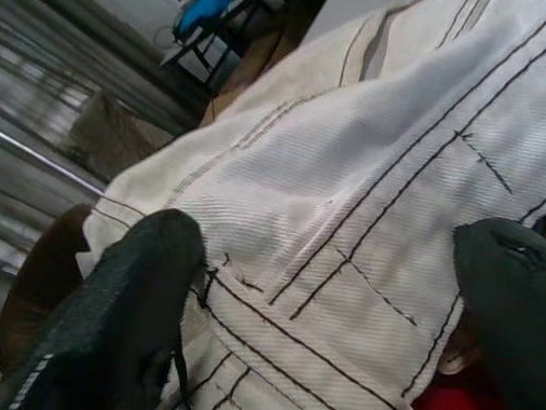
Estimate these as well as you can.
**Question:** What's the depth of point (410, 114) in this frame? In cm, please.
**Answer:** It's roughly 11 cm from the lens.

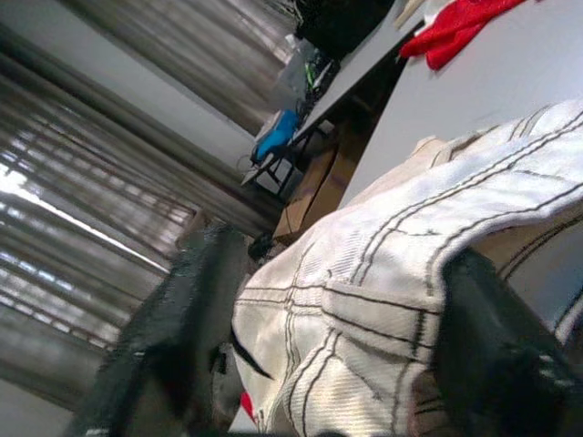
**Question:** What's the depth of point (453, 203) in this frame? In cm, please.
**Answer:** It's roughly 10 cm from the lens.

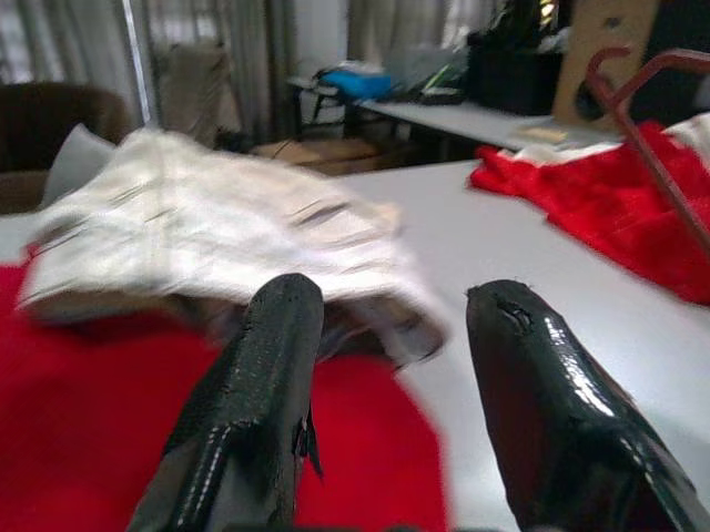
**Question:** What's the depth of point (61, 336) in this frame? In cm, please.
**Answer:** It's roughly 23 cm from the lens.

